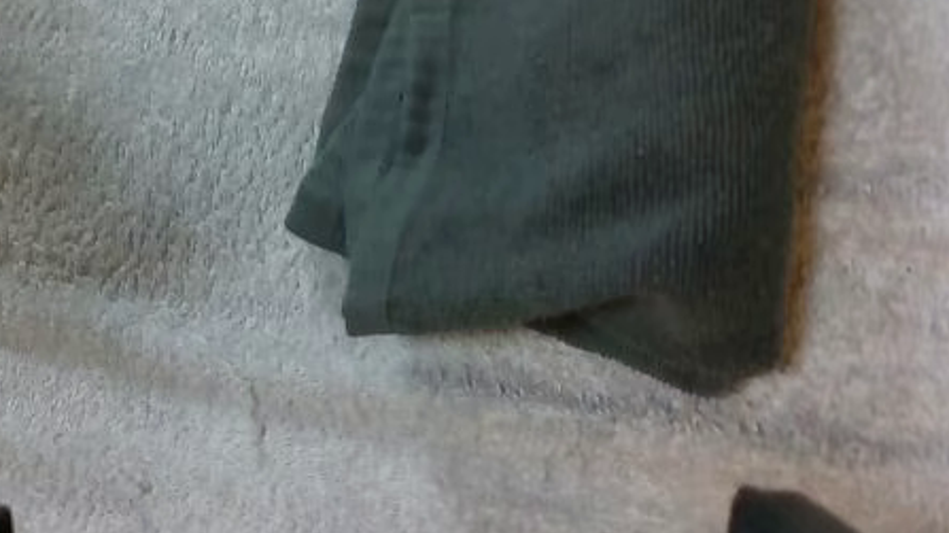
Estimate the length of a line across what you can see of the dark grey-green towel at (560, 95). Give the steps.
True size ≈ 14.2 cm
Edge pixels: (338, 76), (797, 117)
Size in the image = √((797 - 338)² + (117 - 76)²) = 461 px
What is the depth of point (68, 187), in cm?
47.1
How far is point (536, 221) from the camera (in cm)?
34.1
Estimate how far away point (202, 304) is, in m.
0.43
